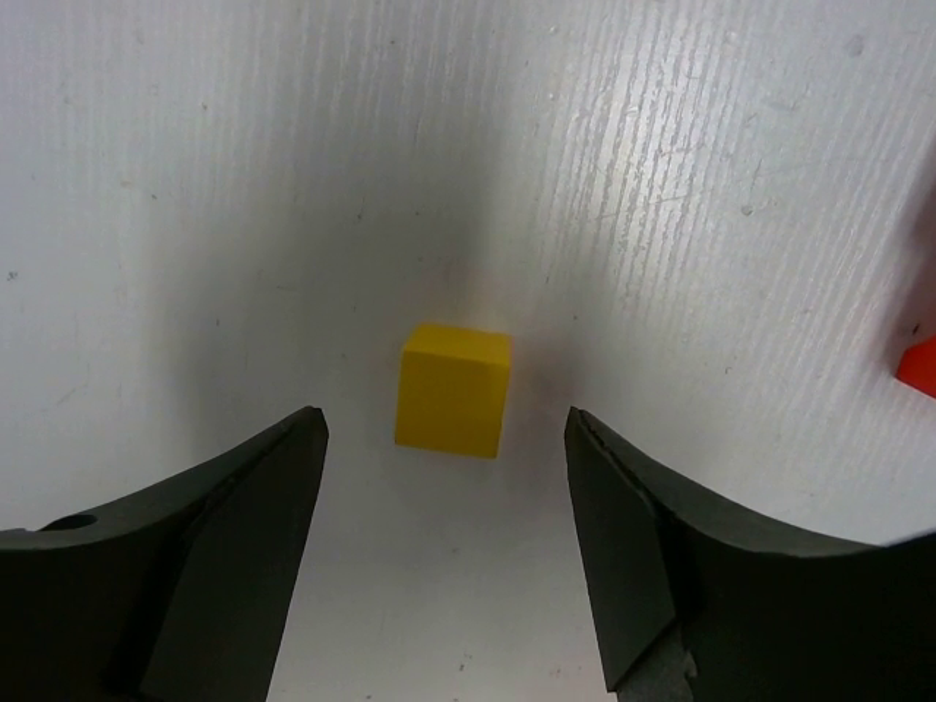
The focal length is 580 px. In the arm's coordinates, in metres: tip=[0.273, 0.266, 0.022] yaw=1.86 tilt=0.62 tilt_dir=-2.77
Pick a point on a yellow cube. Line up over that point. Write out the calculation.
Yellow cube: pixel (454, 369)
Spot straight below the gripper: (444, 423)
Gap right in the image ≈ 0.003 m
Gap up in the image ≈ 0.018 m
Image right, in the arm's axes = (cos(yaw), sin(yaw)) = (cos(1.86), sin(1.86)) = (-0.285, 0.958)
Image up, in the arm's axes = (-sin(yaw), cos(yaw)) = (-0.958, -0.285)
Move = gap right · image right + gap up · image up = 0.003 · (-0.285, 0.958) + 0.018 · (-0.958, -0.285) = (-0.018, -0.002) m
Target = tip + move = (0.273, 0.266) + (-0.018, -0.002) = (0.255, 0.264) m
Distance to move = √((-0.018)² + (-0.002)²) = 0.018 m
Already lined up (within 0.02 m)? 0.018 < 0.02, so yes
